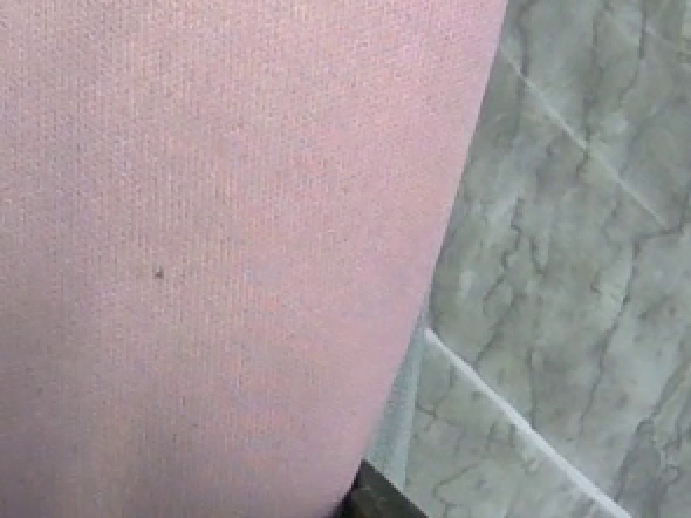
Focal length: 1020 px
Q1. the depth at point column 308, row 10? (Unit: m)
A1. Around 0.103 meters.

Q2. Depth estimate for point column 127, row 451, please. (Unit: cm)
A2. The depth is 10.9 centimeters.

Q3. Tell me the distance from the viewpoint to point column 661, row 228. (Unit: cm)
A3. Depth: 19.5 centimeters.

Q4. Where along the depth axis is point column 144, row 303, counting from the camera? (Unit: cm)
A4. 10.5 centimeters or so.

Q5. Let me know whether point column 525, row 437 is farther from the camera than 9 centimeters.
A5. yes

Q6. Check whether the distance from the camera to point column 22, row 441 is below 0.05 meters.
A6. no

